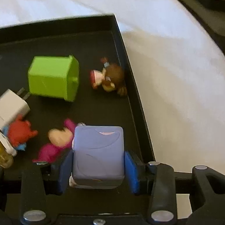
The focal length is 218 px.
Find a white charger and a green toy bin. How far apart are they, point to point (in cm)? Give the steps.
White charger: pixel (6, 109), depth ≈ 23.9 cm
Green toy bin: pixel (53, 77), depth ≈ 23.2 cm
Difference across the image ≈ 6.8 cm
Depth difference = 23.9 - 23.2 = 0.7 cm
Straight-line distance = √(difference across the image² + depth difference²) = √(6.8² + 0.7²) = 6.8 cm
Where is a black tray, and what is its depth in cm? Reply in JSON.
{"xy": [40, 31], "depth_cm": 32.6}
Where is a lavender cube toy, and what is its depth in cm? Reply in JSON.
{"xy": [98, 153], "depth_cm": 12.9}
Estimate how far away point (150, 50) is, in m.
0.321
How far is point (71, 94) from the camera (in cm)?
24.9
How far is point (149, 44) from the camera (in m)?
0.330
